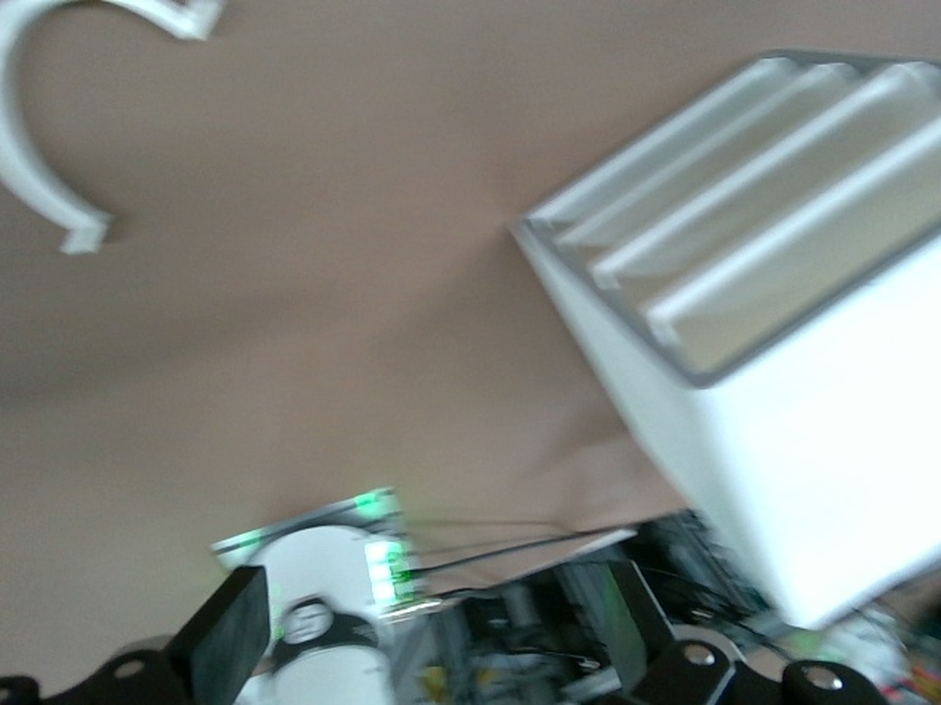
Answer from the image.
[request] From the wrist camera, does the white curved clip show up left or right of the gripper?
[reply] Left.
[request] how much further forward from the fingertips to the white curved clip
In mm, please.
[reply] 228 mm.
